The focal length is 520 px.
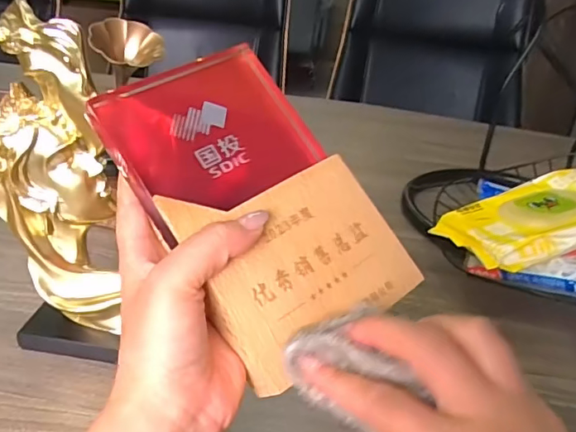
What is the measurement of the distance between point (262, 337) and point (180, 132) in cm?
13.5

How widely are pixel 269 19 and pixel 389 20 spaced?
1.122ft

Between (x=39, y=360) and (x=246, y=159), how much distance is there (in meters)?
0.22

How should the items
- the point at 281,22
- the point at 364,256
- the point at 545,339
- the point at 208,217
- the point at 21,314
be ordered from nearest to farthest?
the point at 208,217, the point at 364,256, the point at 21,314, the point at 545,339, the point at 281,22

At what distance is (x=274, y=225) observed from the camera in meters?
0.30

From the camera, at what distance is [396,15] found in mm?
1491

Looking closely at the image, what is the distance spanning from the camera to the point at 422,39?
1508 millimetres

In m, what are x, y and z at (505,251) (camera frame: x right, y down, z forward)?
(0.186, 0.030, 0.461)

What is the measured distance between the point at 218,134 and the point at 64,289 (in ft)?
0.56

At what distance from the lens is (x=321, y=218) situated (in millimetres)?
310

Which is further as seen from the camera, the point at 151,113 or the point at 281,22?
the point at 281,22

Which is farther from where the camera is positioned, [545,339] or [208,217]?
[545,339]

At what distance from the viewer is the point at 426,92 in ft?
5.21

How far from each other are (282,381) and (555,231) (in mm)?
326

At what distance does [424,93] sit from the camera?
1.59m

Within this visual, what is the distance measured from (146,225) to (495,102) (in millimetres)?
1384

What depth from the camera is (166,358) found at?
244 mm

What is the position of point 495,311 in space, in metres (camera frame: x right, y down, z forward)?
(0.191, 0.088, 0.496)

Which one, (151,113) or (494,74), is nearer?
(151,113)

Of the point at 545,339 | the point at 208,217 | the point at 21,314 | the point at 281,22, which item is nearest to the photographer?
the point at 208,217

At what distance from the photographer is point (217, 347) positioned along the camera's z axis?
0.923ft

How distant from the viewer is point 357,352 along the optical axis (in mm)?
256

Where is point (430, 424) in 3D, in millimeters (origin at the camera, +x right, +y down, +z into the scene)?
(60, 87, 223)
